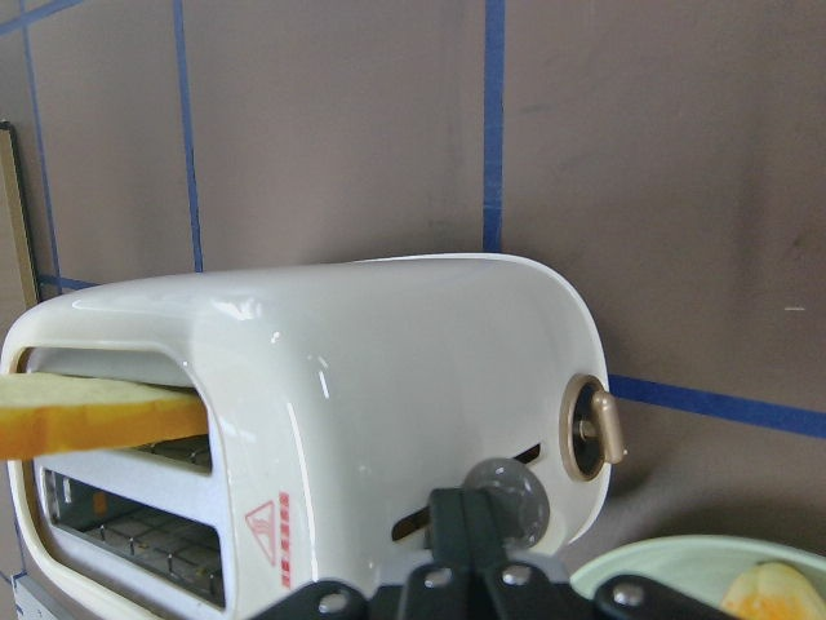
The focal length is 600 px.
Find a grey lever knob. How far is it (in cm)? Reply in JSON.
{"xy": [506, 496], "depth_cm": 15.2}
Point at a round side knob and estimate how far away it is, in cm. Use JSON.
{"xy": [595, 430], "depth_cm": 21.6}
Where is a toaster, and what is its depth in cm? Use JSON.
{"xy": [387, 375], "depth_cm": 15.3}
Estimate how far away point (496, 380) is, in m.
0.181
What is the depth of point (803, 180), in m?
0.208
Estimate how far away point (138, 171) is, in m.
0.464
